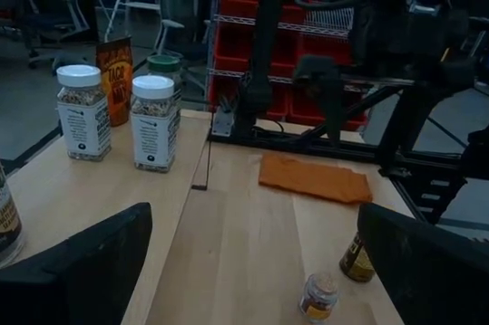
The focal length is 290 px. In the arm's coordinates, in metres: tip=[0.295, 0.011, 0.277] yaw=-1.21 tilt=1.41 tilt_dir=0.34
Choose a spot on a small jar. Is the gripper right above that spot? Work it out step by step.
Small jar: at (317, 301)
Where the gripper would land: below the image
Offset right in the image ≈ 0.126 m
Offset up in the image ≈ 0.145 m
Image right, in the arm's axes = (cos(yaw), sin(yaw)) = (cos(-1.21), sin(-1.21)) = (0.353, -0.936)
Image up, in the arm's axes = (-sin(yaw), cos(yaw)) = (0.936, 0.353)
Move = offset right × image right + offset up × image up = 0.126 × (0.353, -0.936) + 0.145 × (0.936, 0.353) = (0.180, -0.067) m
Target = tip + move = (0.295, 0.011) + (0.180, -0.067) = (0.475, -0.056) m
Distance to move = √(0.180² + (-0.067)²) = 0.192 m
Lined up (within 0.02 m)? 0.192 ≥ 0.02, so no
